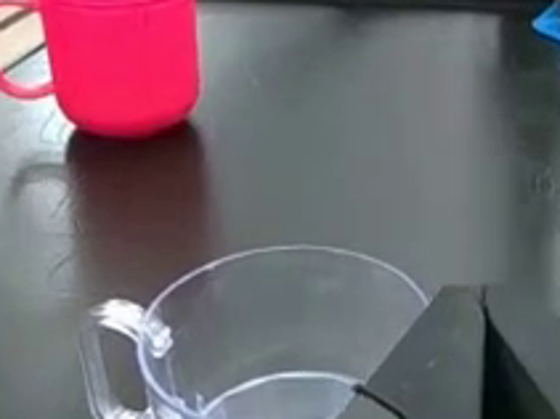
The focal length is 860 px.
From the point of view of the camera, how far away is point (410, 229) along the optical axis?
40.3 cm

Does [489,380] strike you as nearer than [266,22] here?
Yes

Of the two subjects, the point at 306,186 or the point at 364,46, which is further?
the point at 364,46

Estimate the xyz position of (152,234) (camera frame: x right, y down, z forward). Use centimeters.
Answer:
(-5.8, 1.1, 41.6)

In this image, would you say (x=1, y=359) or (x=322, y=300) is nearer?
(x=322, y=300)

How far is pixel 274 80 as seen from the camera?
1.899 feet

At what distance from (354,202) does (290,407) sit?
0.628 feet

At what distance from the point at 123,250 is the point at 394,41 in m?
0.32

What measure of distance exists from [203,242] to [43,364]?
9.7cm

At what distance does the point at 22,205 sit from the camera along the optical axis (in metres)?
0.45

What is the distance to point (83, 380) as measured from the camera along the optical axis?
32.7cm

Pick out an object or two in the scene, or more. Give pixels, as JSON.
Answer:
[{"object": "glass cup", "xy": [248, 369]}]

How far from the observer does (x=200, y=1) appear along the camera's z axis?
0.76 metres

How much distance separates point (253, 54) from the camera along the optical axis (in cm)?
62.9

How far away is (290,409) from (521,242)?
180mm

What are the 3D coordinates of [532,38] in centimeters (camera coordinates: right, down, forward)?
(19.5, -13.2, 63.2)

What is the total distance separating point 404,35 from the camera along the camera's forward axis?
2.136ft

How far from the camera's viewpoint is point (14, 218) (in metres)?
0.44
